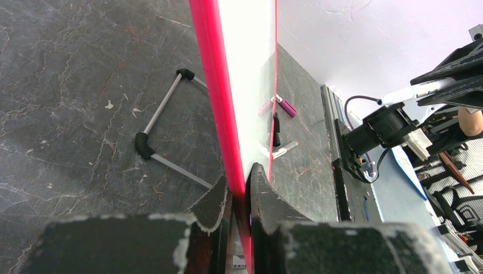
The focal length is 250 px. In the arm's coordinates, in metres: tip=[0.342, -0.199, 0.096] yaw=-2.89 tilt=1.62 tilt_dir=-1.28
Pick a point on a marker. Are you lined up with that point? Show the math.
Marker: at (281, 151)
Going straight down, the gripper lands at: (173, 224)
Offset right in the picture ≈ 0.146 m
Offset up in the picture ≈ 0.155 m
Picture right, in the arm's axes = (cos(yaw), sin(yaw)) = (cos(-2.89), sin(-2.89)) = (-0.969, -0.249)
Picture up, in the arm's axes = (-sin(yaw), cos(yaw)) = (0.249, -0.969)
Move = offset right × picture right + offset up × picture up = 0.146 × (-0.969, -0.249) + 0.155 × (0.249, -0.969) = (-0.103, -0.187) m
Target = tip + move = (0.342, -0.199) + (-0.103, -0.187) = (0.239, -0.386) m
Length of the move = √((-0.103)² + (-0.187)²) = 0.213 m
Lined up (within 0.02 m)? 0.213 ≥ 0.02, so no
